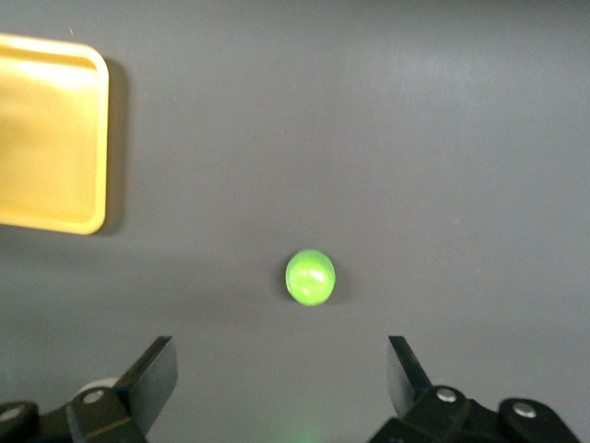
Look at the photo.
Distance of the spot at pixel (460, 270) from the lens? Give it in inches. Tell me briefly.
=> Its depth is about 21.8 inches.
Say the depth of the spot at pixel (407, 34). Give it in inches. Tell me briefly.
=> It's about 19.5 inches away.
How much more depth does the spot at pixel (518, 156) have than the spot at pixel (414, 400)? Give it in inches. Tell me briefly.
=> The spot at pixel (518, 156) sits 16.0 inches further back.
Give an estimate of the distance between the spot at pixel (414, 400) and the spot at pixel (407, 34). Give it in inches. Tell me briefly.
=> Close to 20.2 inches.
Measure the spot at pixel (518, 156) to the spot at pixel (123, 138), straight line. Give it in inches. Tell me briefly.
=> 23.1 inches
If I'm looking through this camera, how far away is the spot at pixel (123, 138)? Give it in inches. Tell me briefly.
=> I'd estimate 21.1 inches.
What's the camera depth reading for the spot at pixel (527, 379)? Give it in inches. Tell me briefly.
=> 22.9 inches, roughly.
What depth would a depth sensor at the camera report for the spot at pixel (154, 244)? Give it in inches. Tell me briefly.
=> It's roughly 22.2 inches from the lens.
